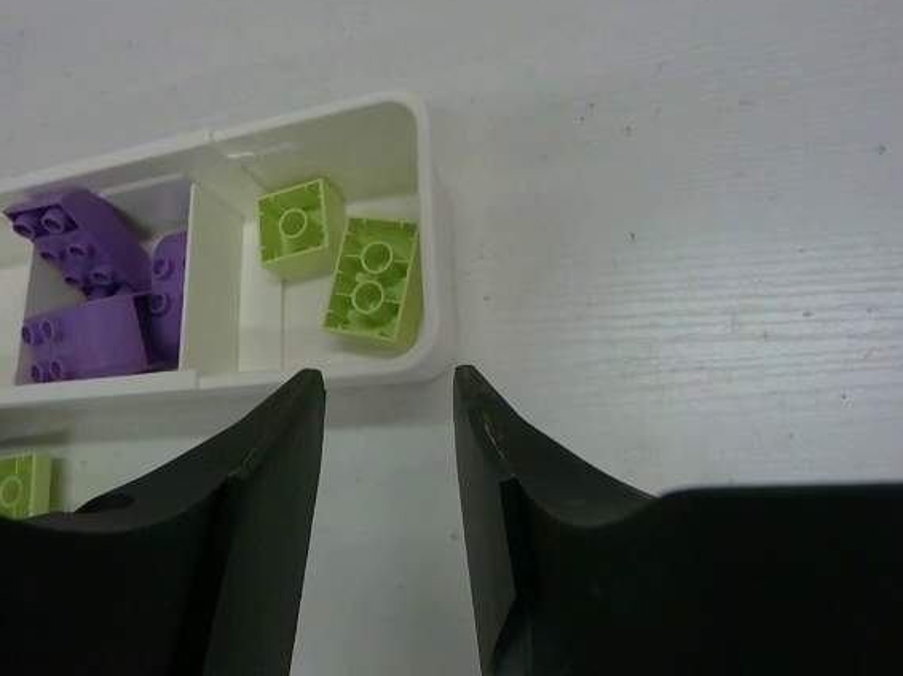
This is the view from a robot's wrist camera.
Prompt: Knock the lime-green brick at (377, 282) into the purple block at (78, 235): which way does the purple block at (78, 235) go on camera, left or right?
Response: left

Prompt: If a strip of tape covers one side edge of the picture far enough to hide the purple block at (78, 235) but not the lime-green brick at (377, 282), which edge is it on: left or right?
Response: left

